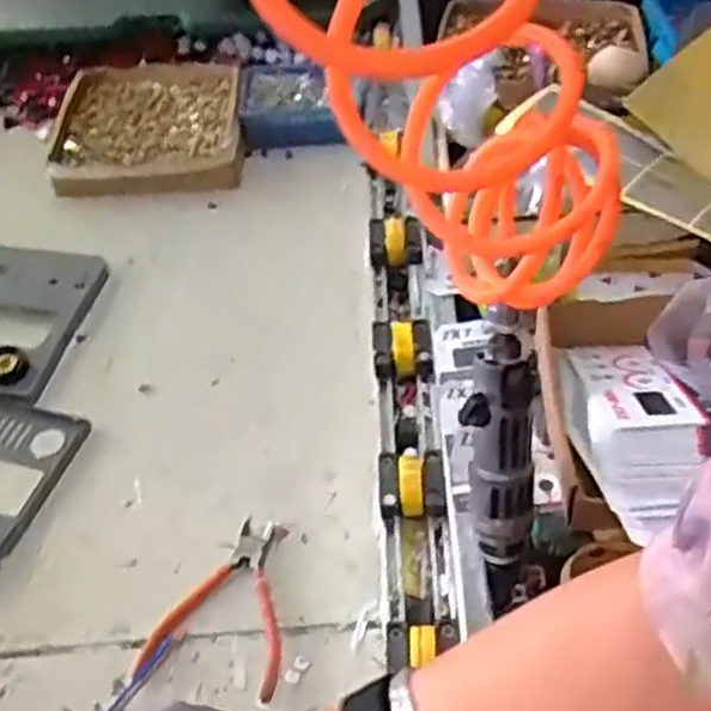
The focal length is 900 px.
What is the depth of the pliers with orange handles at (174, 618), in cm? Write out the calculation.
Endpoints: (267, 522), (267, 703)
Actual size ≈ 14.1 cm
Size in the image = 703 - 522 = 181 px
Depth = focal length · actual size / size in the image = 900 · 14.1 / 181 = 70.1 cm
